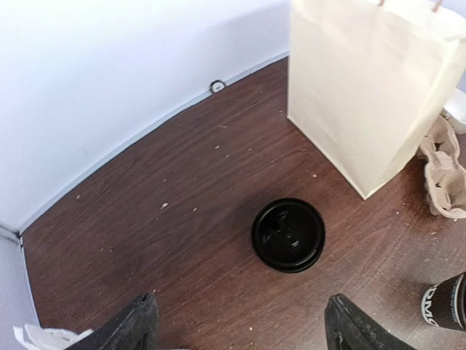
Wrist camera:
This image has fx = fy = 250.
In the wrist camera view, aligning the jaws with the bag at [377, 65] takes a move of 129 mm right and 109 mm up.
The black domed lid at [288, 229] lies roughly 215 mm from the fingertips.
The bag at [377, 65] lies ahead of the gripper tips, along the gripper axis, by 158 mm.
